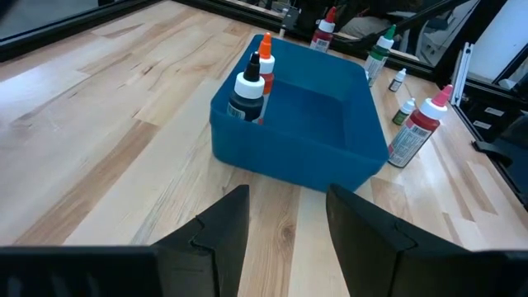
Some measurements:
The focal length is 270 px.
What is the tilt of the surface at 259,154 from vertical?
About 7°.
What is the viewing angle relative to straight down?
About 50°.
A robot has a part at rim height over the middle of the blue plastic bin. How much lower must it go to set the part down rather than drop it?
About 0.07 m.
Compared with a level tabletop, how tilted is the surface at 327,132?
About 1°.
